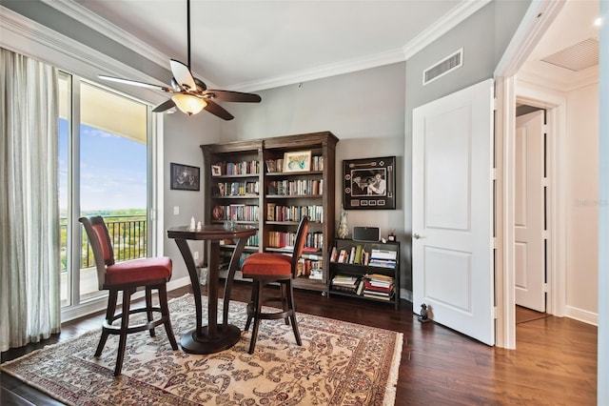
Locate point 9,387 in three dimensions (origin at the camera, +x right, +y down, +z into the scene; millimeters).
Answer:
(-1816, 1132, 1593)

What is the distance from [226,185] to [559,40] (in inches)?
158

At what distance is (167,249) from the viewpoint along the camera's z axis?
343cm

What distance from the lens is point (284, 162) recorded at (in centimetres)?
370

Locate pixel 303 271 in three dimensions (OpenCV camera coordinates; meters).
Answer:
(-0.02, 0.93, 3.55)

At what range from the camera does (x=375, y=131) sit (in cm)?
338

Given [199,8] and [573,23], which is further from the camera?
[199,8]

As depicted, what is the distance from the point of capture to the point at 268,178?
3.79 meters

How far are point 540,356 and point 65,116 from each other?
4.66 m

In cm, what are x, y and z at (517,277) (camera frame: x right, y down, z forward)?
(247, 87, 301)

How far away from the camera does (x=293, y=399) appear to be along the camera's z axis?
149cm

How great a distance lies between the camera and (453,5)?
8.00ft

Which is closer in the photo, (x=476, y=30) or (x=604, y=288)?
(x=604, y=288)

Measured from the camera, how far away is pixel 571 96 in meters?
2.73

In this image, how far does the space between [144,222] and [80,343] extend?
5.16ft

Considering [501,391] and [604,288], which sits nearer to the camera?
[604,288]

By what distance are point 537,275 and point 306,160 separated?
2962 millimetres

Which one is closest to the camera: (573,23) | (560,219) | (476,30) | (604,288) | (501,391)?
(604,288)

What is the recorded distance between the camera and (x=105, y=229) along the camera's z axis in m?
2.07

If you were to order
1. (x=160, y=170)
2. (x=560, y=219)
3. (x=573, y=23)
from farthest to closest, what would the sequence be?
(x=160, y=170)
(x=560, y=219)
(x=573, y=23)

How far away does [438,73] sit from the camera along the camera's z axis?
8.89 feet

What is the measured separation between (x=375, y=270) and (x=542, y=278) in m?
1.75

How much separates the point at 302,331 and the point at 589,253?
298 centimetres
